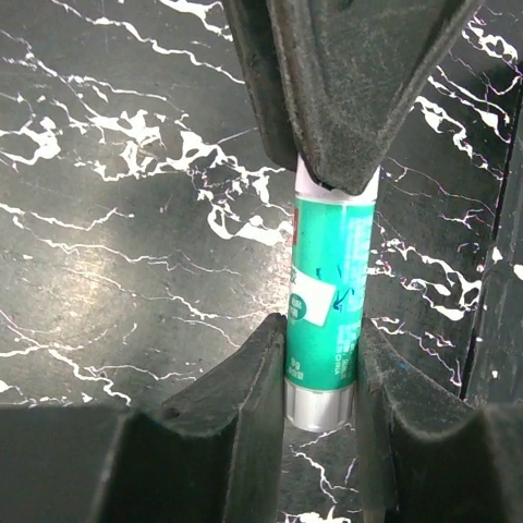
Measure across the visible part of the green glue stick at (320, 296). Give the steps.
Actual size ~ 1.8 cm
Edges: (289, 293), (363, 302)
Apparent size = sqrt((363 - 289)**2 + (302 - 293)**2) = 75 px
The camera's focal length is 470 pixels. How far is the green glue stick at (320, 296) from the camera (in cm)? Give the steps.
Distance = focal length * actual size / apparent size = 470 * 1.8 / 75 = 11.3 cm
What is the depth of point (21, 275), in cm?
25.3
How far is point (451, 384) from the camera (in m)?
0.349
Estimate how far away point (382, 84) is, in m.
0.092
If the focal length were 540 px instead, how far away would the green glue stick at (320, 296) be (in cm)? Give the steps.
Distance = focal length * actual size / apparent size = 540 * 1.8 / 75 = 13.0 cm
